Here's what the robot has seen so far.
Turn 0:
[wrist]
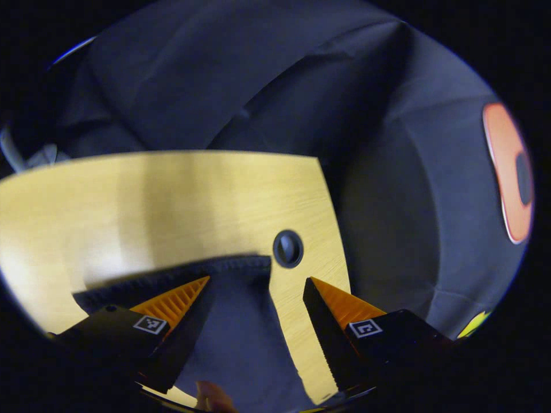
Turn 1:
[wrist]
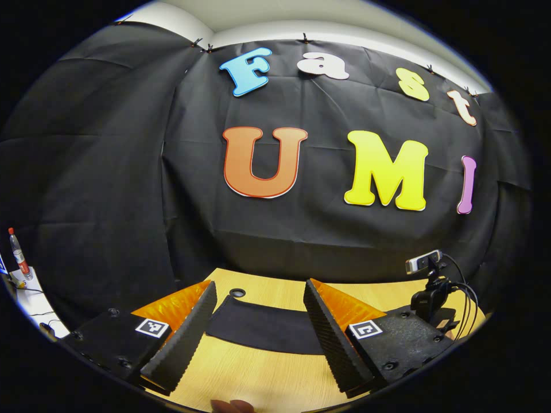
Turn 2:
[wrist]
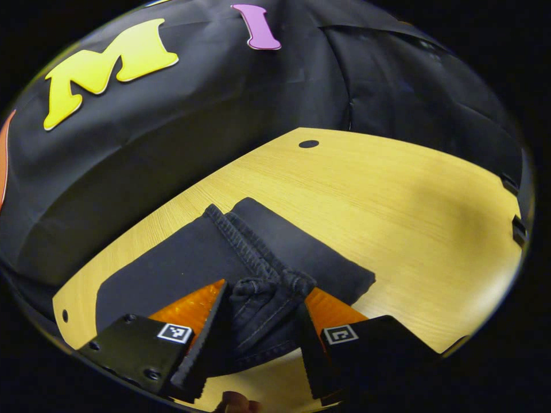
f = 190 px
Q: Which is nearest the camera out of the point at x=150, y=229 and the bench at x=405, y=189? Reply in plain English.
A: The closer one is the bench at x=405, y=189.
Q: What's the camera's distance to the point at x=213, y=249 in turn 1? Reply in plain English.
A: Close to 71.0 cm.
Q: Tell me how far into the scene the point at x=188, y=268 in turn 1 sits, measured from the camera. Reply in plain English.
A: Somewhere near 73.1 cm.
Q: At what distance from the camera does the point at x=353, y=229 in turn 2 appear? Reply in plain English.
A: Roughly 22.4 cm.
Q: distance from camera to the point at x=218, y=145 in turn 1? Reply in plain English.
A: Close to 68.1 cm.
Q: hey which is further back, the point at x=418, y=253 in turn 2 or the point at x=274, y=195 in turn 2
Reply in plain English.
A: I'd go with the point at x=274, y=195 in turn 2.
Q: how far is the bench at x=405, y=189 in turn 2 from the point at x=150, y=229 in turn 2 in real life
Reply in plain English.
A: Looks like 51.1 cm.
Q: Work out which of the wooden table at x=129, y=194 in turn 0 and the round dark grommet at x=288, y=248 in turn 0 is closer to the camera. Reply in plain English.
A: the wooden table
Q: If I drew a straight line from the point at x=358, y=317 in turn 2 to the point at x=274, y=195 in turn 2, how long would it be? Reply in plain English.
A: About 26.6 cm apart.
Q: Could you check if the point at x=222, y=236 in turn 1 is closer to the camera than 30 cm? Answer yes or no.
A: No.
